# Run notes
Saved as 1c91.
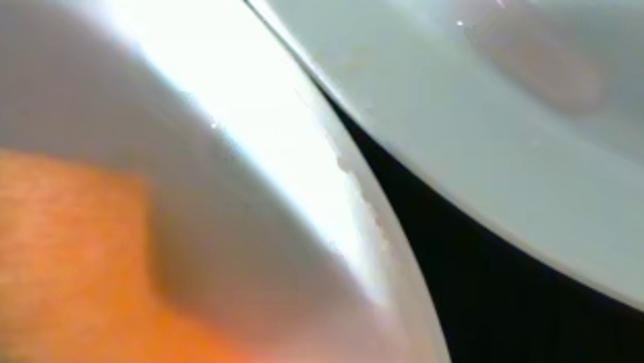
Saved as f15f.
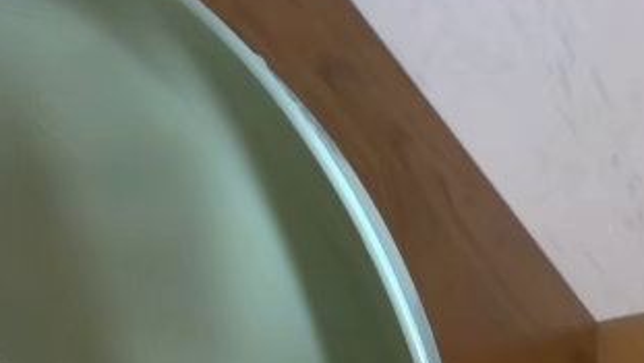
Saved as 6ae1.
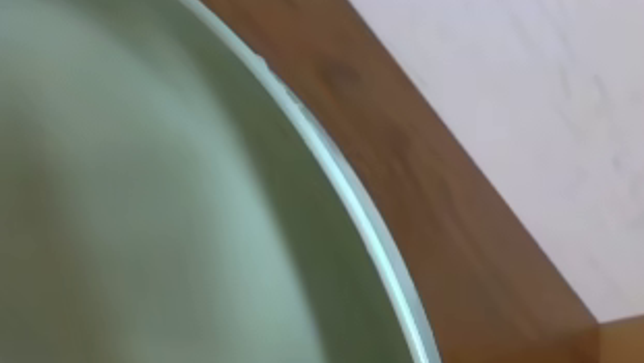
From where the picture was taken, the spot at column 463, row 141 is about 0.691 m away.
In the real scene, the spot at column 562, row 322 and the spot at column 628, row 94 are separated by 0.306 m, point to point.
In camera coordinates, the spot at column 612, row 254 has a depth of 0.764 m.
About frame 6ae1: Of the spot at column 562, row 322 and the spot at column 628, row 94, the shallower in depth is the spot at column 628, row 94.
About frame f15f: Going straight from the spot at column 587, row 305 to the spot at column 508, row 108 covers 0.358 m.
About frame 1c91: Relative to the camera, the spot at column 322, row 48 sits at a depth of 0.093 m.
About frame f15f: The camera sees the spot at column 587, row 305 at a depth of 0.851 m.
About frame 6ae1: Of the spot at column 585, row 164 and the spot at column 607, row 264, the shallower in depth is the spot at column 585, row 164.
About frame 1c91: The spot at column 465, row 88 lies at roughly 0.091 m from the camera.
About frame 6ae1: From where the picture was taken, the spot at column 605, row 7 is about 0.542 m away.
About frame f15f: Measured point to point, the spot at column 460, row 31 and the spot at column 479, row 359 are 0.296 m apart.
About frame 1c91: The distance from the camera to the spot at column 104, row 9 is 0.104 m.
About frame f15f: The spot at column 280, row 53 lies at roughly 0.501 m from the camera.
